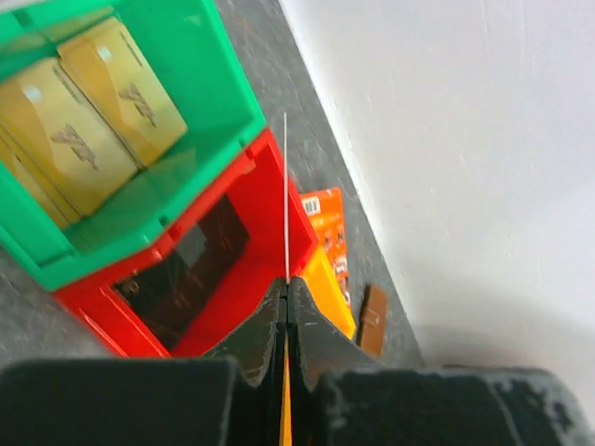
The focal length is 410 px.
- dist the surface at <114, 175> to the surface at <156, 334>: 12.0 cm
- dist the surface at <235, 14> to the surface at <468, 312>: 65.3 cm
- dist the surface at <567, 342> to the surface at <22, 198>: 85.7 cm
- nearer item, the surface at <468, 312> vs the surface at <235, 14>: the surface at <235, 14>
